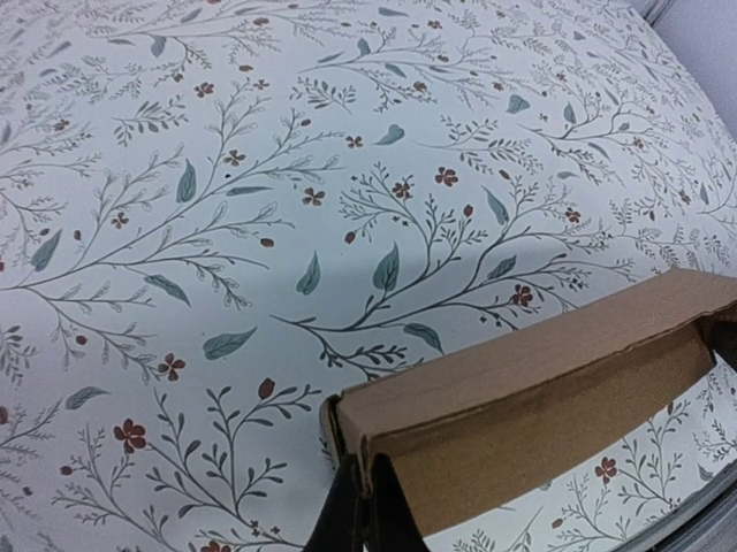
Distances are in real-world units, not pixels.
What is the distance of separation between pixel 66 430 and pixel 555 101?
46.0 cm

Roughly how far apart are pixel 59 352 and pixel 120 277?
61mm

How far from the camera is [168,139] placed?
24.7 cm

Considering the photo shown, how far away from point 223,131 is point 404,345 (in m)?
0.19

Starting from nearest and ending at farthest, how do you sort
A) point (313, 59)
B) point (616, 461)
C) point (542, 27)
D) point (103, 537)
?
point (103, 537) < point (616, 461) < point (313, 59) < point (542, 27)

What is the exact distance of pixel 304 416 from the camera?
0.19 m

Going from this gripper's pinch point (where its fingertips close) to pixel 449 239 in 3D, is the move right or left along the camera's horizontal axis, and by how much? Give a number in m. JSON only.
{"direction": "right", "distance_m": 0.053}

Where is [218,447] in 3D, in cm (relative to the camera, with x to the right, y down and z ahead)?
(-7.6, 9.2, 18.0)

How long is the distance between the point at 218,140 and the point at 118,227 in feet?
0.30

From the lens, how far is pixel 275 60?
11.40 inches

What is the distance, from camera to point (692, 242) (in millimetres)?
287

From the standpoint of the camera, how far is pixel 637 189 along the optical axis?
0.30 meters

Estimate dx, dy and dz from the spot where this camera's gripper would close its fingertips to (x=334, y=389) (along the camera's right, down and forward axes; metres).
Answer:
(-0.016, 0.010, 0.108)

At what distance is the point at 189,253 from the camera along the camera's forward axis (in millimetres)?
218

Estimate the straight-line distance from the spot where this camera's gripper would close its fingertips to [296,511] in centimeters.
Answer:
3.0

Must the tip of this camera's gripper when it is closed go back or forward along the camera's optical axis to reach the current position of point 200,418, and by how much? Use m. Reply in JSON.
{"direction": "forward", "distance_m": 0.092}

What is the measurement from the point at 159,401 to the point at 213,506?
6.3 cm

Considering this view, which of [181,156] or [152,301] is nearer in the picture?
[152,301]

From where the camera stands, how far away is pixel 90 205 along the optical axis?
22.0 cm

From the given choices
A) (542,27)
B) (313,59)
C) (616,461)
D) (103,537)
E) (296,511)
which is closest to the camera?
(296,511)

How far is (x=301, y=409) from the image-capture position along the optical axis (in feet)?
0.64

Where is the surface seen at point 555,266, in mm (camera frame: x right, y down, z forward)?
(131, -3, 249)

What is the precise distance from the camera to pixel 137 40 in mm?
287

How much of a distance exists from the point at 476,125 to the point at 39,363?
1.151 feet

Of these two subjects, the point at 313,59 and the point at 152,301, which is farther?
the point at 313,59

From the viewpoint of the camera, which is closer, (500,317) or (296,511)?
(296,511)

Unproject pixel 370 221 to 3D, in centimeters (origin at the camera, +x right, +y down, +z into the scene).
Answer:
(0.3, -3.0, 24.2)
